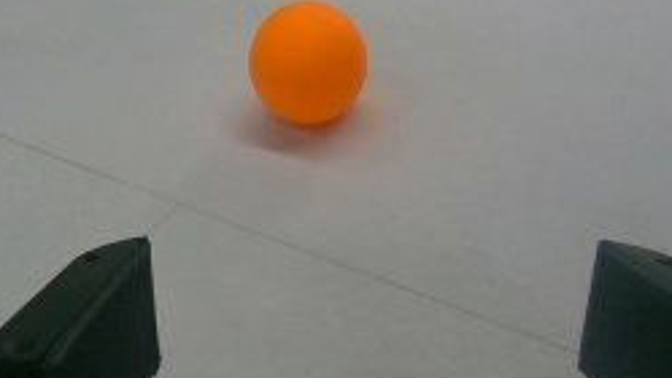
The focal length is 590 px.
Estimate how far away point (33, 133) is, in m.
0.217
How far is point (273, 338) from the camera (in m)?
0.149
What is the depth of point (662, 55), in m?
0.230
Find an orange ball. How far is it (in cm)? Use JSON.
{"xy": [309, 49], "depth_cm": 18.2}
